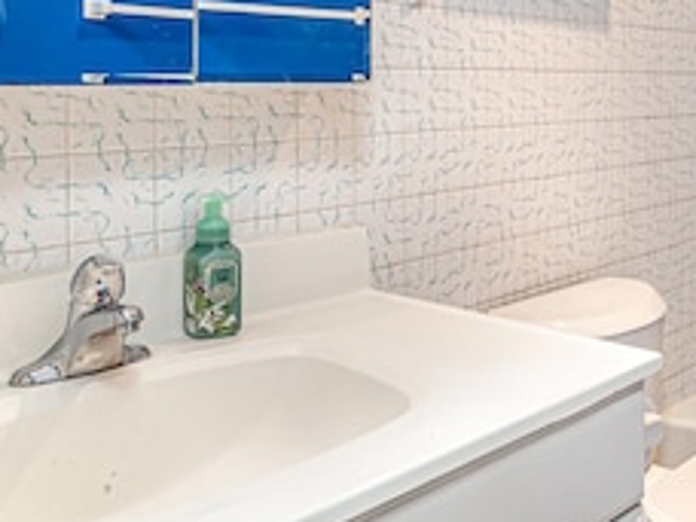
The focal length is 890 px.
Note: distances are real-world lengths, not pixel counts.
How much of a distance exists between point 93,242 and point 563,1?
107 centimetres

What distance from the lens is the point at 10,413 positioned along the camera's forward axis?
42.2 inches

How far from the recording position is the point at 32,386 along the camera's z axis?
1127mm

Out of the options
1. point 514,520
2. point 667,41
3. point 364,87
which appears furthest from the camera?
point 667,41

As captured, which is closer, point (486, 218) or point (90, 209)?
point (90, 209)

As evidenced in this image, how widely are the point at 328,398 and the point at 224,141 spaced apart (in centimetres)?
41

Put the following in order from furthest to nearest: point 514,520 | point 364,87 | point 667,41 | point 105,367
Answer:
point 667,41
point 364,87
point 105,367
point 514,520

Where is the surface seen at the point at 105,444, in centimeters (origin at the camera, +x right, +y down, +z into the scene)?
(-25, 19, 113)

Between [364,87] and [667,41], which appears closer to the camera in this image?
[364,87]

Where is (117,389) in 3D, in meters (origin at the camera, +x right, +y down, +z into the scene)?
(-0.25, 0.14, 1.14)

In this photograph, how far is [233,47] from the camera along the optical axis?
49.7 inches

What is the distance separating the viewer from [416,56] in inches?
61.0

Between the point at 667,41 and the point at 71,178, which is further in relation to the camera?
the point at 667,41

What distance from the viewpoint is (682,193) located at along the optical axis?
2206 mm

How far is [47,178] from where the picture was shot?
3.96 feet

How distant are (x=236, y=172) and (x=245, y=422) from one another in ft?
1.21

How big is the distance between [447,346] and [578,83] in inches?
36.1

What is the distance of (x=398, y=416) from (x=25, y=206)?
1.72ft

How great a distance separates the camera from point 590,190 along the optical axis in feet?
6.31

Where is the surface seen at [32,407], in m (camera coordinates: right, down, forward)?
(-0.32, 0.15, 1.09)

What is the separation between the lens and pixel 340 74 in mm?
1392

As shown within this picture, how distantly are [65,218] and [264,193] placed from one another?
28cm

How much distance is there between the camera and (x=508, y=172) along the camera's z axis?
1.74 m
